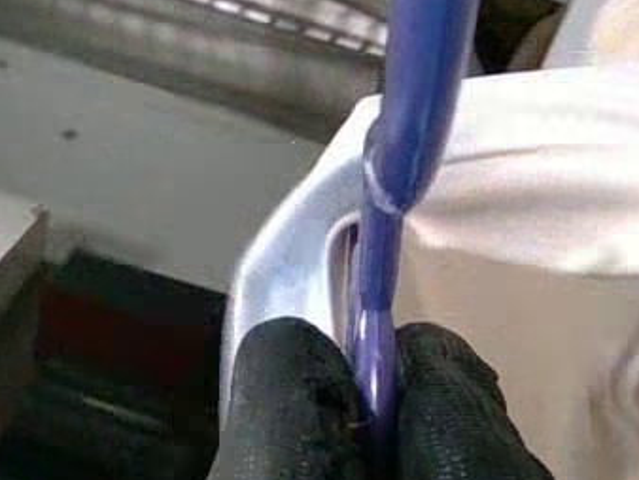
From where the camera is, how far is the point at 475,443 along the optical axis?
0.223 feet

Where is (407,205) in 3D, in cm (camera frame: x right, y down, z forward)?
(0.9, -0.3, 7.8)

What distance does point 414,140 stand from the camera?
7.4 cm

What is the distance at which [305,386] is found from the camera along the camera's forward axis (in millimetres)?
73

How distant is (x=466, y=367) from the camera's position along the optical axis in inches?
3.21

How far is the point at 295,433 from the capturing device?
0.07m

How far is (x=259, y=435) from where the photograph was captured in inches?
2.63

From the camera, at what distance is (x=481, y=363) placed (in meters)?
0.09

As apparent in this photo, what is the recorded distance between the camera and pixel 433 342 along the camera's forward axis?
0.09 m

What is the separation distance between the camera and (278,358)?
3.07 inches

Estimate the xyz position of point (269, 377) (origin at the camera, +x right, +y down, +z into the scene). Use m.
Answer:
(-0.005, 0.014, 0.075)
